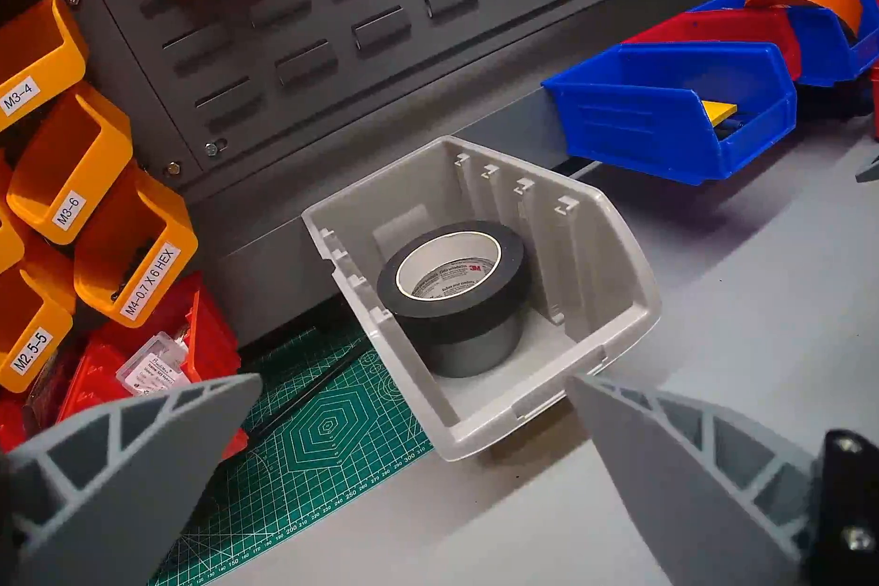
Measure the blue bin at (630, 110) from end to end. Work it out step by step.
Real size ~ 19.8 cm
Endpoints: (559, 116), (795, 111)
Size in pixels = sqrt((795 - 559)**2 + (116 - 111)**2) = 236 px
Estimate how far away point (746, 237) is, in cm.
37.5
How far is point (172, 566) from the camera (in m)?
0.32
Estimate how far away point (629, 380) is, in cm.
31.1
